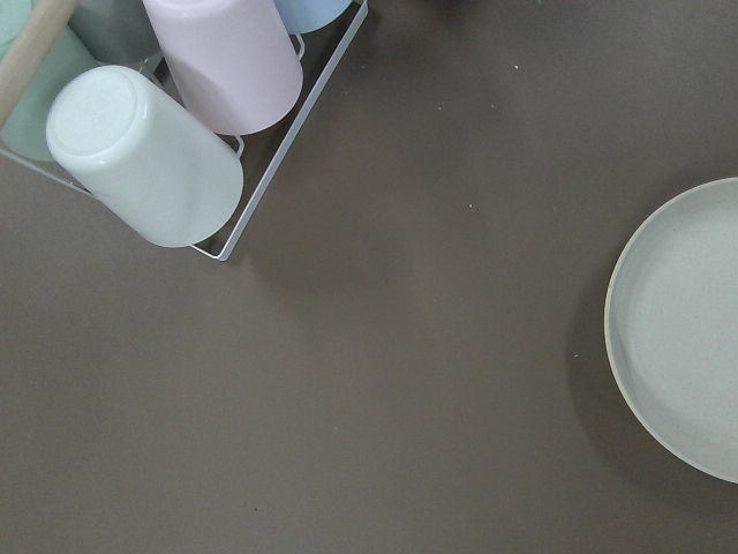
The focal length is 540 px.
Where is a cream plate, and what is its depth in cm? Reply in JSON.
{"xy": [680, 335], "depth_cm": 36.6}
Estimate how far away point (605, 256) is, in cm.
38.0
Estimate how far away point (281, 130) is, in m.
0.408
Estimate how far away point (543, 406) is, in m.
0.372
